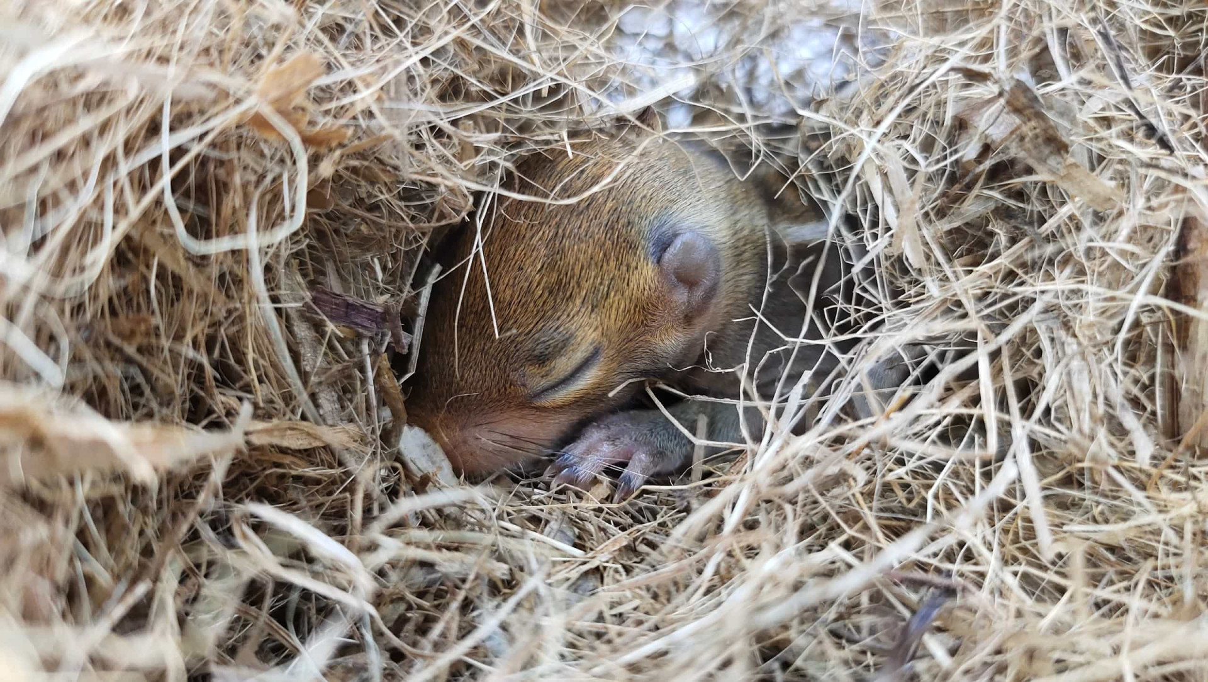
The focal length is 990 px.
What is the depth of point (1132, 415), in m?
0.081
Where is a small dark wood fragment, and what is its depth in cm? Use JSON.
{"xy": [362, 317], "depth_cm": 8.8}
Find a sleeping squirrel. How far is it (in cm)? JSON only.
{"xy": [628, 312], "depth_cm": 10.0}
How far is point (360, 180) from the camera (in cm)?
8.7
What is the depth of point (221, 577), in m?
0.071
